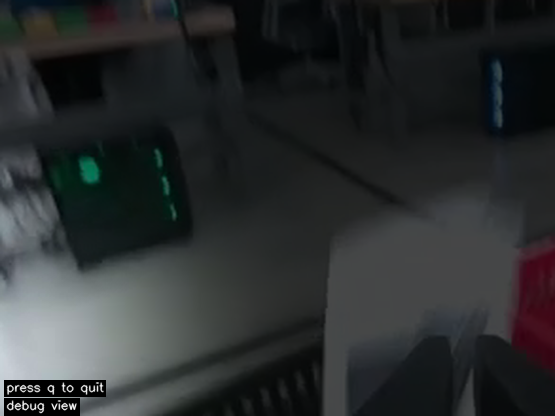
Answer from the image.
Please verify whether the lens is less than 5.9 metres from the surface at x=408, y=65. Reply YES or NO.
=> YES
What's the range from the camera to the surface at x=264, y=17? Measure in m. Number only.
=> 4.84
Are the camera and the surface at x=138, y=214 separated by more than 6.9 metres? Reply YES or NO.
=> NO
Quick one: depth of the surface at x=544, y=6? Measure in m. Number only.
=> 3.76
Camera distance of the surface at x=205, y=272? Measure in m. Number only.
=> 2.48
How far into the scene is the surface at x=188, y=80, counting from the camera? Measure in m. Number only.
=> 3.20
